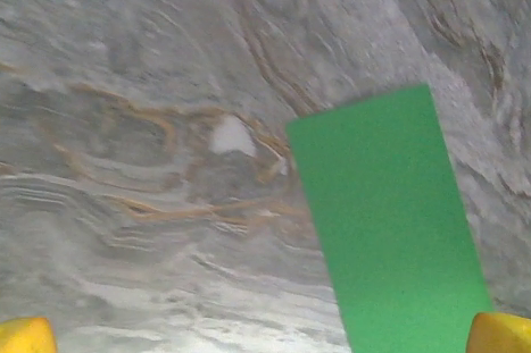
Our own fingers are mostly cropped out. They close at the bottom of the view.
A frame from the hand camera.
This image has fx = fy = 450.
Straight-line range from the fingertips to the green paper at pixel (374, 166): 159 mm.
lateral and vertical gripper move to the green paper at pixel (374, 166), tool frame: Right 61 mm, down 26 mm.
